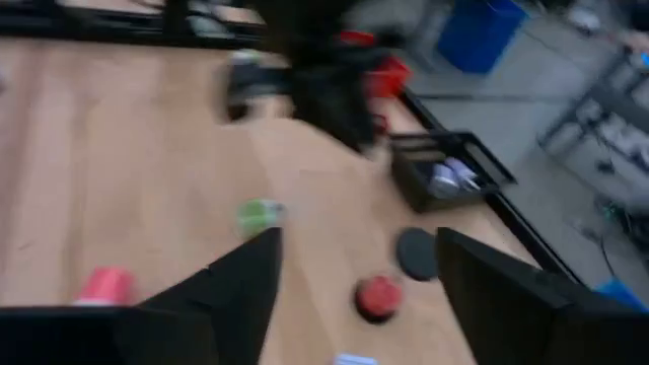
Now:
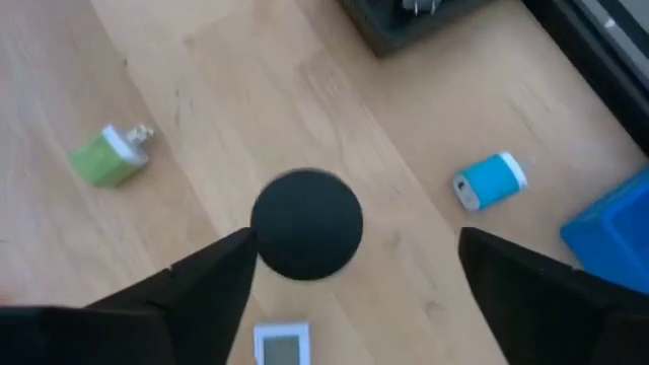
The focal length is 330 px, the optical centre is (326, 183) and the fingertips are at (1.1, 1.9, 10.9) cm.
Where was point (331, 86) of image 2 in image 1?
[388, 219]
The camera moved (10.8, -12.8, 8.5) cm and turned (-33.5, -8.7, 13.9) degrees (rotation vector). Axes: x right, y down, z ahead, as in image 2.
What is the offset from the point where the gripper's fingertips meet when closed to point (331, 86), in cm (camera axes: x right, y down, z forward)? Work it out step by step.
In image 1: (388, 219)
Lens distortion: small
Without the rotation = (388, 219) rotated by (33.5, 8.7, -13.9) degrees = (437, -16)
Parallax in x = 437 - 331 = 106 px
Pixels from centre = 437 - 326 = 111 px
Depth = (focal length * move right - pixels from centre * move ahead) / parallax = (330 * 10.8 - 111 * 8.5) / 106 = (3564 - 943.5) / 106 = 2620.5 / 106 = 24.7 cm
Right of the camera = (x - centre x) * depth / focal length = (331 - 326) * 24.7 / 330 = 0.4 cm
Down from the camera = (y - centre y) * depth / focal length = (86 - 183) * 24.7 / 330 = -7.3 cm
From the fingertips = (right, down, depth) - fingertips = (0.4, -7.3, 24.7) - (1.1, 1.9, 10.9) = (-0.7, -9.2, 13.8) cm
Between the fingers? no
